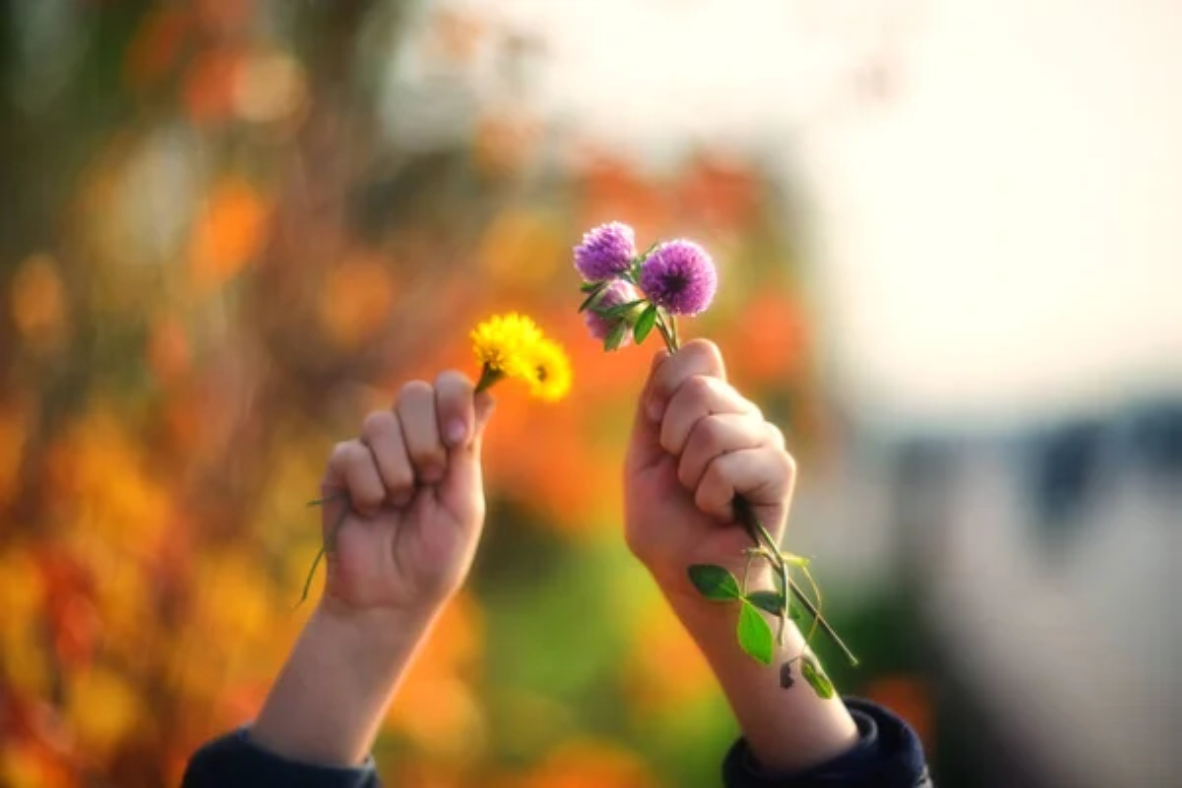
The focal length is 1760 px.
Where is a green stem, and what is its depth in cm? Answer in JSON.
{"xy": [783, 570], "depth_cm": 69.5}
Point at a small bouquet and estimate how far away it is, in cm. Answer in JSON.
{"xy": [635, 318], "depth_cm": 69.8}
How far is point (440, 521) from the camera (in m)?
0.82
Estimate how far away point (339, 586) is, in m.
0.83
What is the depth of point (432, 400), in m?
0.79
